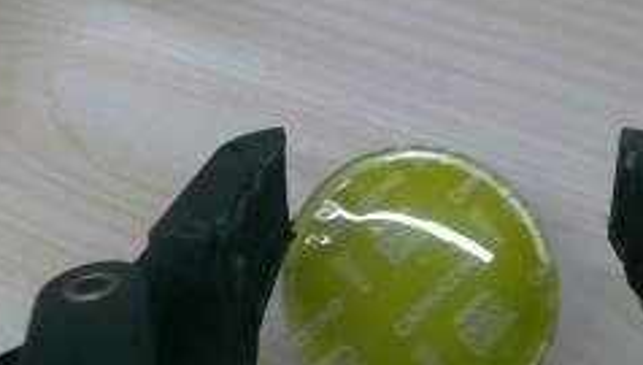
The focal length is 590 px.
Which is the more faraway one, the yellow-green coffee capsule @ (422,285) or point (409,112)? Point (409,112).
When you look at this picture and think about how far things are from the camera, which would you say is nearer, point (455,63) or point (625,201)? Point (625,201).
How far away from the viewer does point (360,309) sit? 3.5 inches.
Please determine how far apart the yellow-green coffee capsule @ (422,285) and point (360,309) are. 0.4 inches.
Find the distance between point (444,231) and the camera. 3.6 inches.
